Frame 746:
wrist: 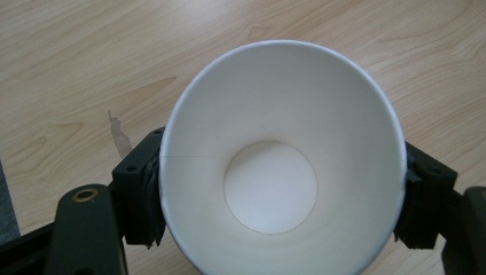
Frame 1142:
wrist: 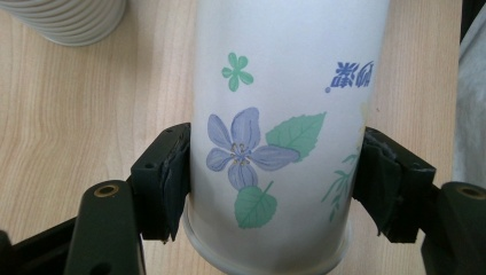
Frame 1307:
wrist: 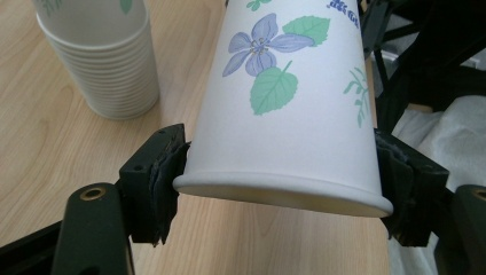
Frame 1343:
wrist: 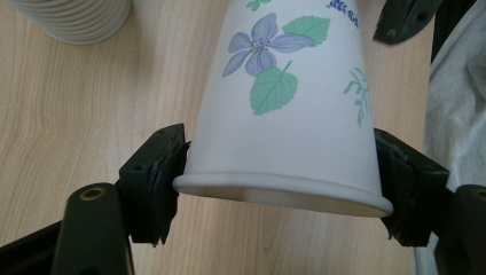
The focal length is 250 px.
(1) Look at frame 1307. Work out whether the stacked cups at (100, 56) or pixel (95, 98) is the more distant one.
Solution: Pixel (95, 98)
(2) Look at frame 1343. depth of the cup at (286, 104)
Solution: 53 millimeters
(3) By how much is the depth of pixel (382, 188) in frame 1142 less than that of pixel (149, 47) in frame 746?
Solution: 120 millimeters
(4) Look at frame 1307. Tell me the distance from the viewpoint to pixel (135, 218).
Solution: 71 millimeters
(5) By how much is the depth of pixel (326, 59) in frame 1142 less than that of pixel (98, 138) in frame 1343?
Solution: 130 millimeters
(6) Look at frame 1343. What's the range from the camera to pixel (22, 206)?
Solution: 175 millimeters
